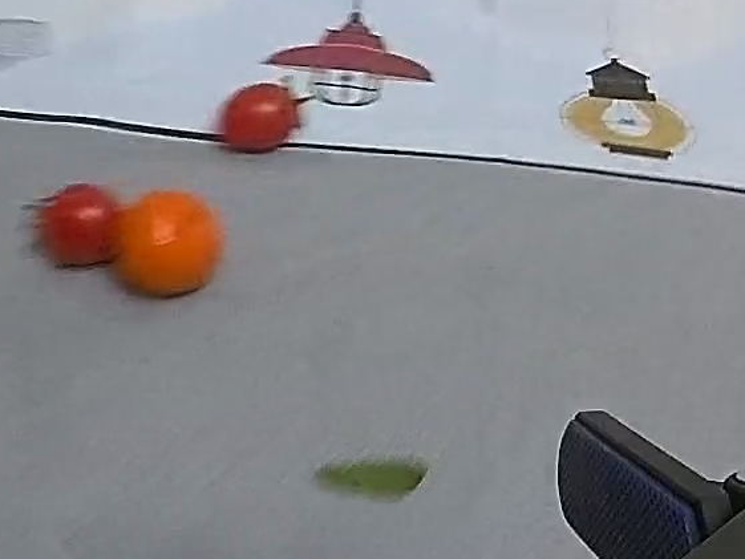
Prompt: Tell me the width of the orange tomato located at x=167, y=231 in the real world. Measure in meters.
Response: 0.038 meters

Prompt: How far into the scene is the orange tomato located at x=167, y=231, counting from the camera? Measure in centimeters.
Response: 35.3 centimeters

